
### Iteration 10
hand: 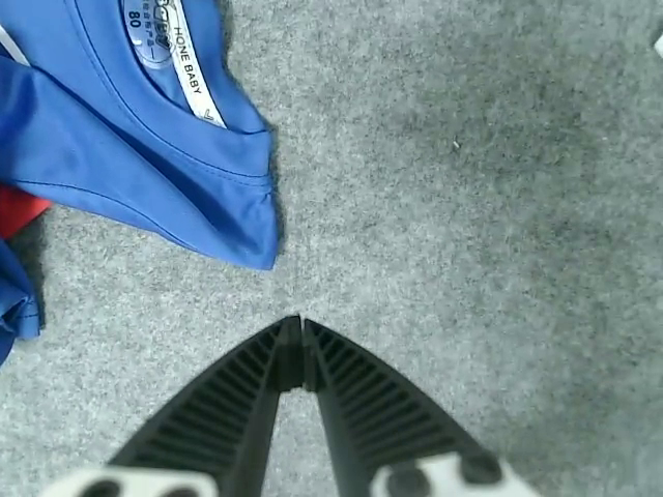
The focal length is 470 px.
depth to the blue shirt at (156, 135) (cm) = 21.2
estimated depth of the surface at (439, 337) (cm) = 23.8

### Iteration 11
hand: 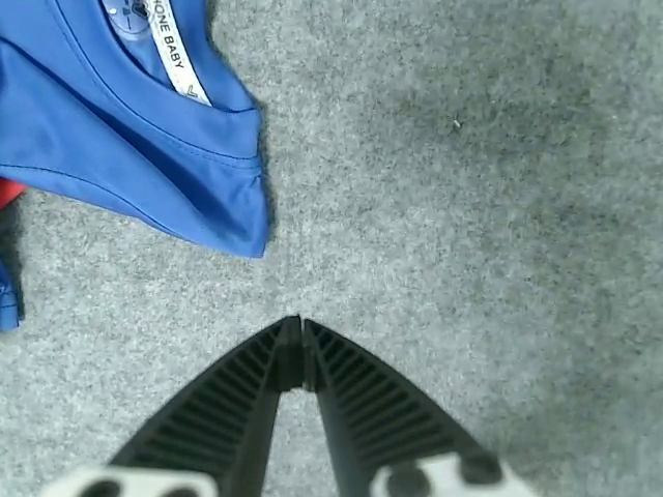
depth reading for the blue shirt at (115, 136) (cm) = 19.7
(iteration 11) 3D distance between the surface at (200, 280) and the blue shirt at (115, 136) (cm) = 7.4
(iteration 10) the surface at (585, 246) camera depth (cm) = 22.7
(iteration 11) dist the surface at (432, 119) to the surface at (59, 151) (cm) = 16.1
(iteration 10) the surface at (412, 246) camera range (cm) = 23.0
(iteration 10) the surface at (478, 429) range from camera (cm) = 24.6
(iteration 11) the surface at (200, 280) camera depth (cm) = 22.7
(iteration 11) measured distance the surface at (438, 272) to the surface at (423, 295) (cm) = 1.3
